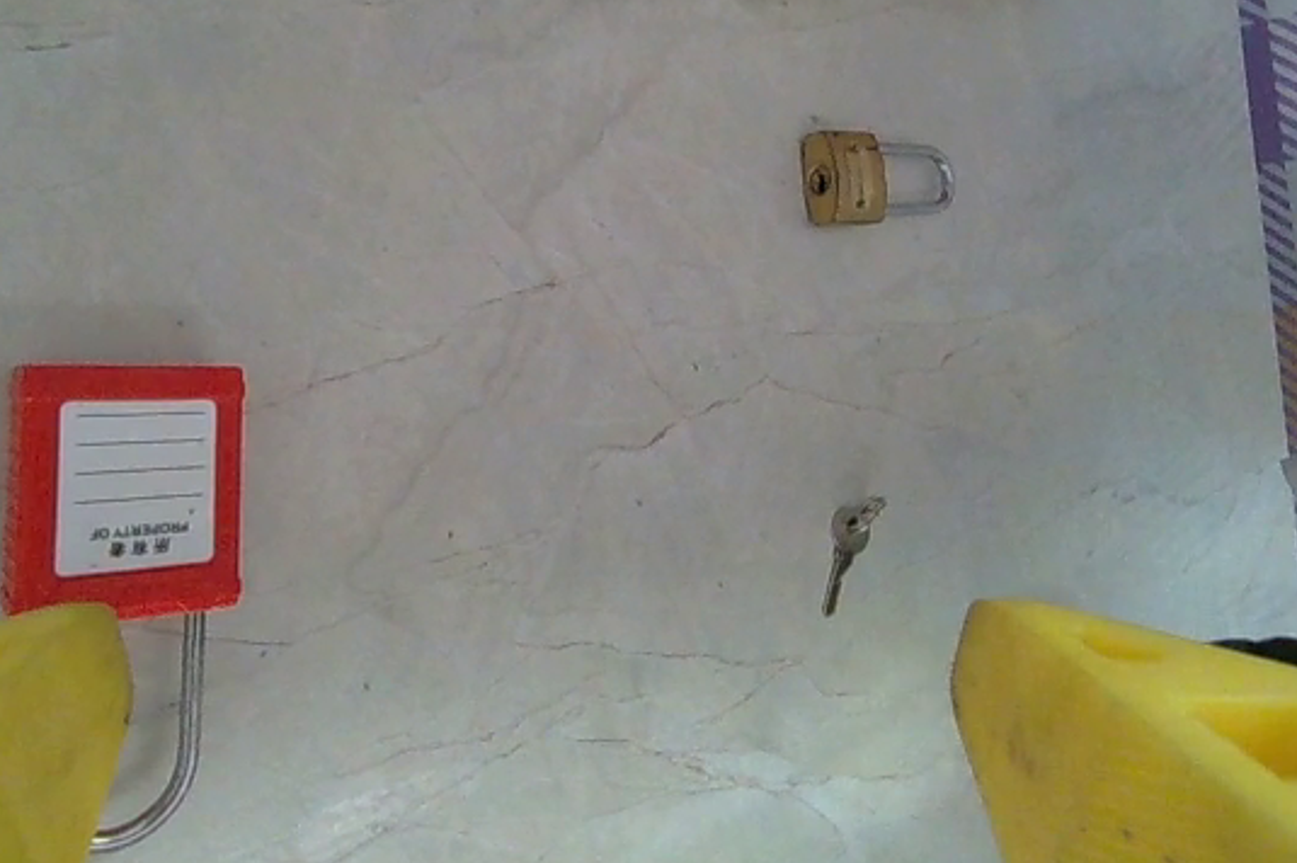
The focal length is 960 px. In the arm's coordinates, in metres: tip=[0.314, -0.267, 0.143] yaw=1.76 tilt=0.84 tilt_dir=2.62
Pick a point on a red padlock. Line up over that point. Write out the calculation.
Red padlock: pixel (124, 486)
Spot straight below the gripper: (211, 551)
Gap right in the image: about -0.016 m
Gap up in the image: about 0.012 m
Image right, in the arm's axes = (cos(yaw), sin(yaw)) = (cos(1.76), sin(1.76)) = (-0.188, 0.982)
Image up, in the arm's axes = (-sin(yaw), cos(yaw)) = (-0.982, -0.188)
Move = gap right * image right + gap up * image up = -0.016 * (-0.188, 0.982) + 0.012 * (-0.982, -0.188) = (-0.009, -0.018) m
New position = tip + move = (0.314, -0.267) + (-0.009, -0.018) = (0.305, -0.285) m
Length of the move = sqrt((-0.009)^2 + (-0.018)^2) = 0.02012 m
Lined up before the move (within 0.02 m)? 0.02012 >= 0.02, so no
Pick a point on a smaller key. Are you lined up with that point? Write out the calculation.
Smaller key: pixel (849, 551)
Spot straight below the gripper: (211, 551)
Gap right in the image: about 0.207 m
Gap up in the image: about -0.018 m
Image right, in the arm's axes = (cos(yaw), sin(yaw)) = (cos(1.76), sin(1.76)) = (-0.188, 0.982)
Image up, in the arm's axes = (-sin(yaw), cos(yaw)) = (-0.982, -0.188)
Move = gap right * image right + gap up * image up = 0.207 * (-0.188, 0.982) + (-0.018) * (-0.982, -0.188) = (-0.021, 0.207) m
New position = tip + move = (0.314, -0.267) + (-0.021, 0.207) = (0.293, -0.060) m
Length of the move = sqrt((-0.021)^2 + 0.207^2) = 0.208 m
Lined up (within 0.02 m)? 0.208 >= 0.02, so no
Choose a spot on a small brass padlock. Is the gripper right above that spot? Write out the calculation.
Small brass padlock: pixel (873, 178)
Spot straight below the gripper: (211, 551)
Gap right in the image: about 0.205 m
Gap up in the image: about 0.100 m
Image right, in the arm's axes = (cos(yaw), sin(yaw)) = (cos(1.76), sin(1.76)) = (-0.188, 0.982)
Image up, in the arm's axes = (-sin(yaw), cos(yaw)) = (-0.982, -0.188)
Move = gap right * image right + gap up * image up = 0.205 * (-0.188, 0.982) + 0.100 * (-0.982, -0.188) = (-0.137, 0.183) m
New position = tip + move = (0.314, -0.267) + (-0.137, 0.183) = (0.177, -0.084) m
Length of the move = sqrt((-0.137)^2 + 0.183^2) = 0.229 m
Lined up (within 0.02 m)? 0.229 >= 0.02, so no
